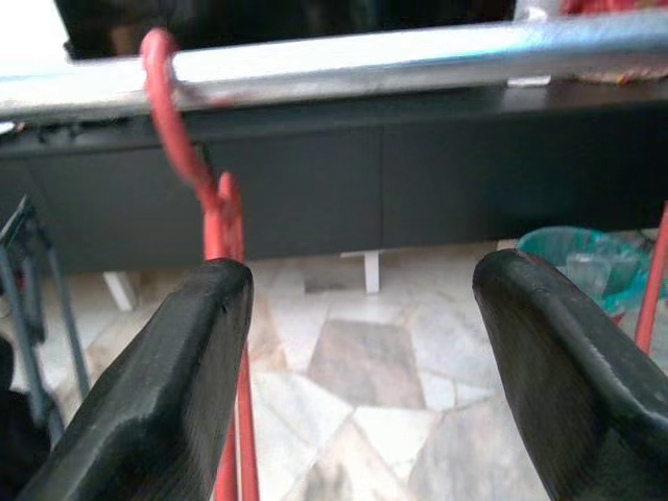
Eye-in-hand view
In the actual world, point (266, 396) is how far from point (351, 164)? Answer: 22.1 inches.
In the actual world, point (450, 182) is how far from point (495, 166)? Answer: 3.9 inches.
In the actual world, point (264, 385) is how far from point (64, 218)? Answer: 23.2 inches.
Compute the depth of point (450, 182) in camera coordinates. Answer: 36.7 inches.
